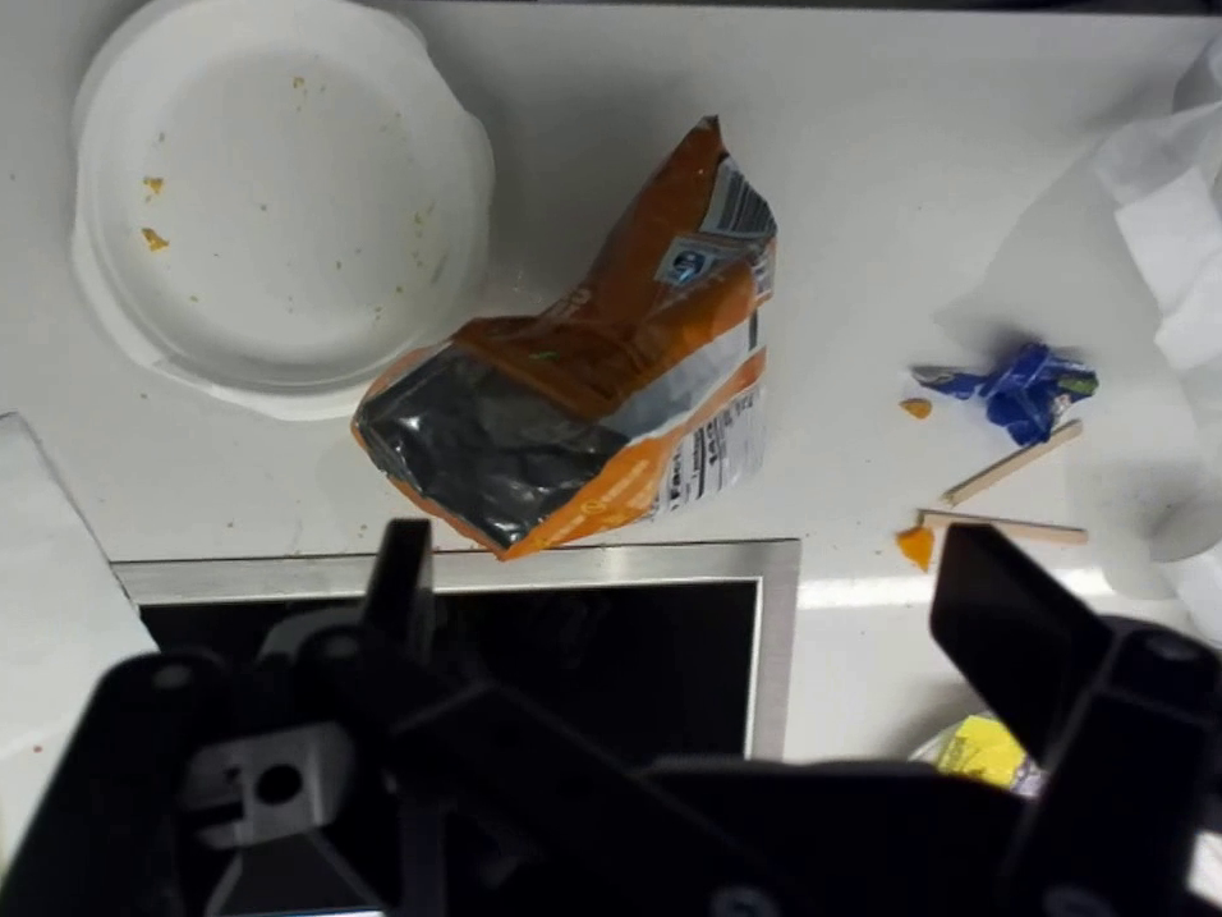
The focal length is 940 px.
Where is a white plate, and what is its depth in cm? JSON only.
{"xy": [281, 189], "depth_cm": 33.3}
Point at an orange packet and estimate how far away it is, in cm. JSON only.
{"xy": [628, 356], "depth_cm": 23.9}
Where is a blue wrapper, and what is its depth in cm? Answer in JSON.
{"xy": [1029, 390], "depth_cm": 37.8}
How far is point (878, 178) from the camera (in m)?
0.355
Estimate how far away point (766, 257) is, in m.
0.291
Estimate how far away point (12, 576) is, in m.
0.361
